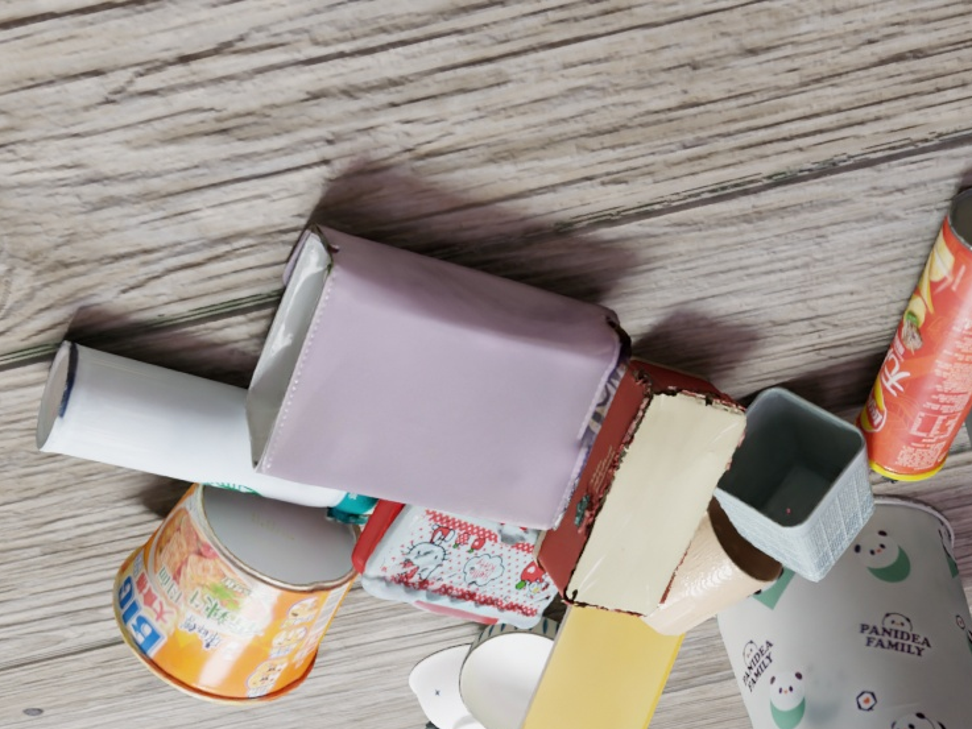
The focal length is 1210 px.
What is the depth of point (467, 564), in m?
0.819
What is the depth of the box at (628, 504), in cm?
82.2
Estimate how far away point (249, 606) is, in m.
0.769
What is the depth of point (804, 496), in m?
0.836
